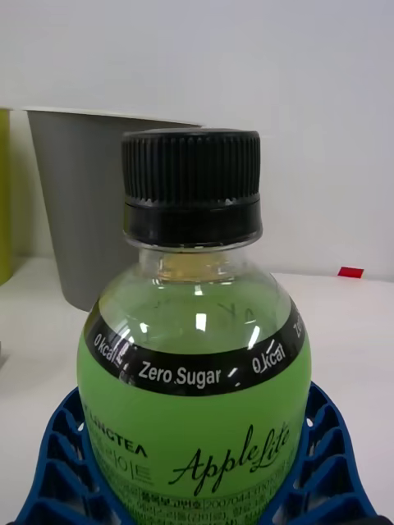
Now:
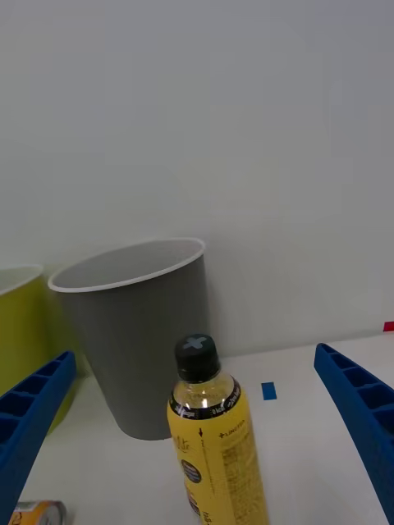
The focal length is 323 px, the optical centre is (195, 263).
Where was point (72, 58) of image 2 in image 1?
out of view
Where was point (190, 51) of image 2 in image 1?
out of view
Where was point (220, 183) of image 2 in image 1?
[230, 73]
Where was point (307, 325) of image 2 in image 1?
[272, 252]
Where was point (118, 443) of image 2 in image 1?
[63, 311]
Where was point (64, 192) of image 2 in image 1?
[55, 27]
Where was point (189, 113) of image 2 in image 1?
out of view
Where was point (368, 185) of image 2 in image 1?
[369, 122]
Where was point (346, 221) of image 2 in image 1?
[338, 154]
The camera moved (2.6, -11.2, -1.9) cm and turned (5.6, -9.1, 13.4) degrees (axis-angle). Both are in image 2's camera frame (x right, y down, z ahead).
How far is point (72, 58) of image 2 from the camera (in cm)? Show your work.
In image 1: out of view, so can't triangulate
Depth by eye: about 42.4 cm
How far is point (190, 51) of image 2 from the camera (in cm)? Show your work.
In image 1: out of view, so can't triangulate
Depth by eye: about 41.9 cm
